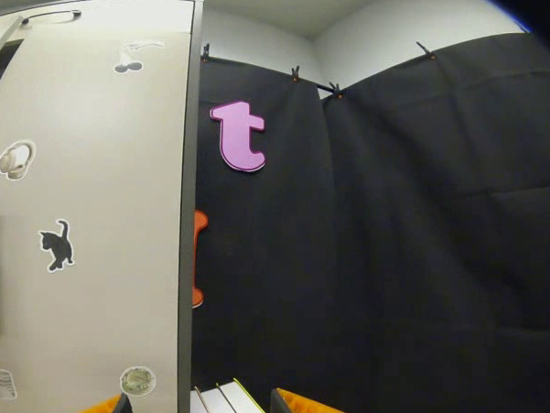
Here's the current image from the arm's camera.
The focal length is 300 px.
Query: What's the range from the camera to the spot at (164, 368) (mm)?
Result: 270 millimetres
Query: Between the spot at (80, 359) and the spot at (251, 116), what's the distance (mm)?
Result: 938 millimetres
Query: Depth estimate for the spot at (301, 346), please. Answer in mm.
Result: 808 millimetres
Query: i need the depth for the spot at (72, 62)
Answer in mm.
Result: 270 millimetres
Query: How do the spot at (251, 116) and the spot at (68, 201) compare, which is closer to the camera?
Result: the spot at (68, 201)
Query: What is the distance between the camera and the spot at (206, 248) (mm)?
Result: 750 millimetres
Query: I'd like the distance from the camera to the spot at (80, 359). Answer in mm.
Result: 213 millimetres
